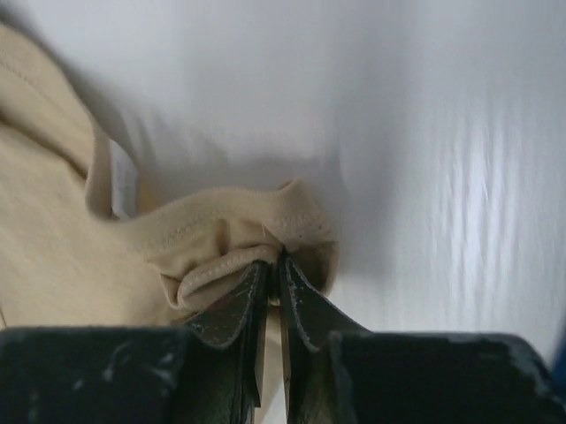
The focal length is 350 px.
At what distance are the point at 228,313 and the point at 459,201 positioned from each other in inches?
3.49

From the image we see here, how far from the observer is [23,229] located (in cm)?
17.4

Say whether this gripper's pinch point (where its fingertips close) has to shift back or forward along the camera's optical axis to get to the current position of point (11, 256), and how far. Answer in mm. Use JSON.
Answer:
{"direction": "forward", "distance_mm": 33}

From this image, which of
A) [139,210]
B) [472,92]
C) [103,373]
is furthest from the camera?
[139,210]

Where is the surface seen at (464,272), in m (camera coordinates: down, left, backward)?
(0.022, -0.068, -0.129)

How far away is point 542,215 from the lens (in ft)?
0.376

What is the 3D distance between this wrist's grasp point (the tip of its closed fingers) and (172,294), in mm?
49

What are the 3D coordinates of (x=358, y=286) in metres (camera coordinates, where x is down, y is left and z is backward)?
(0.030, -0.032, -0.145)

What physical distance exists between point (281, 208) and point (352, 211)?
28 millimetres

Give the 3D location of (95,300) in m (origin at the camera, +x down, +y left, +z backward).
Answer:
(0.044, 0.096, -0.176)

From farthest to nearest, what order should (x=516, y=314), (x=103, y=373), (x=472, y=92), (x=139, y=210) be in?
(x=139, y=210), (x=516, y=314), (x=472, y=92), (x=103, y=373)

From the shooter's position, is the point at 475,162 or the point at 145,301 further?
the point at 145,301

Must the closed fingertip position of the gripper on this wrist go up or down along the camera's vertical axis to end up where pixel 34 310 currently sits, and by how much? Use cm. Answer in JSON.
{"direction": "down", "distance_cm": 3.4}

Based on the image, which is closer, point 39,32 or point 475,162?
point 475,162

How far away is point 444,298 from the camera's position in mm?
135

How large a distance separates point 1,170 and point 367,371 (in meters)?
0.196

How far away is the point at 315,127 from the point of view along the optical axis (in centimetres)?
12.7

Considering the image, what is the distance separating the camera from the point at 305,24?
4.57 inches

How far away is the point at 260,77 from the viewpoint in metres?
0.127

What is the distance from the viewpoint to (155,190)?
6.27 inches

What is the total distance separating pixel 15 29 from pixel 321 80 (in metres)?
0.140

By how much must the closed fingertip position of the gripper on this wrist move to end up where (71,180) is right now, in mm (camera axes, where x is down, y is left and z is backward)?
(-36, 93, -8)

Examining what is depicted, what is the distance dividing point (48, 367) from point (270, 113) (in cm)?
11.3

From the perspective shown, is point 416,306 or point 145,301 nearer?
point 416,306

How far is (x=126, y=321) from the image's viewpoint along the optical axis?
0.570 feet

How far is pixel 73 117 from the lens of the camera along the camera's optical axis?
0.149 meters

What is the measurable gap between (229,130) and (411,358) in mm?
121
